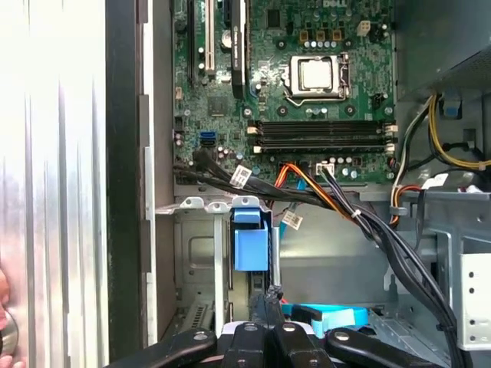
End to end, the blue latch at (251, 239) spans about 4.0 cm.
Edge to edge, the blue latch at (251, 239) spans 2.2 cm.
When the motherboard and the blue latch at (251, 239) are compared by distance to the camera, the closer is the blue latch.
